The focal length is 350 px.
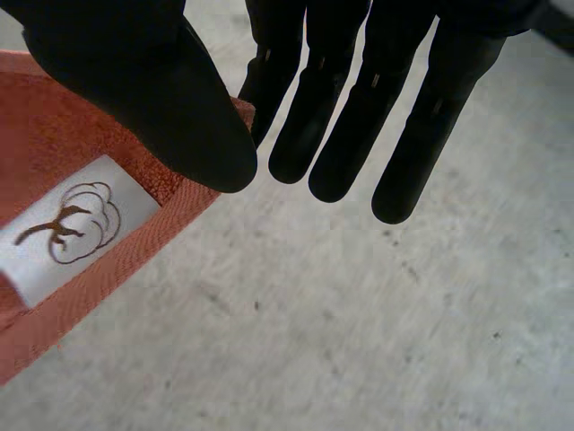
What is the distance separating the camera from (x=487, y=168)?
751 mm

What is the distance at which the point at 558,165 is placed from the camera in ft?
2.672

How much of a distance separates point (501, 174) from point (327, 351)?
55.2 cm

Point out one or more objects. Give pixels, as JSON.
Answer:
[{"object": "white label", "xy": [63, 224]}]

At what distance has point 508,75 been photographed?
91.2cm

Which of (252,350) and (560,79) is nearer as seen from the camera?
(252,350)

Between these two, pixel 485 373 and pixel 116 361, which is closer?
pixel 116 361

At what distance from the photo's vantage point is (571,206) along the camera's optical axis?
0.770 metres

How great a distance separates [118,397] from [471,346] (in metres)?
0.527

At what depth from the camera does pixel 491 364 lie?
0.567 meters

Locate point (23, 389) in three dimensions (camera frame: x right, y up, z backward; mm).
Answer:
(-302, -205, -407)

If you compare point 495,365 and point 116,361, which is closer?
point 116,361

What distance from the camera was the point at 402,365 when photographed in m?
0.530

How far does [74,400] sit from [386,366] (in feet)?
1.361

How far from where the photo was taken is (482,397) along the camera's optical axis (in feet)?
1.771

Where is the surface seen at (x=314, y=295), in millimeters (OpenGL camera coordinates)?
(47, -128, -543)

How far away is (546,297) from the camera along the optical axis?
64.9 centimetres

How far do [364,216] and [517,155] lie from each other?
440mm
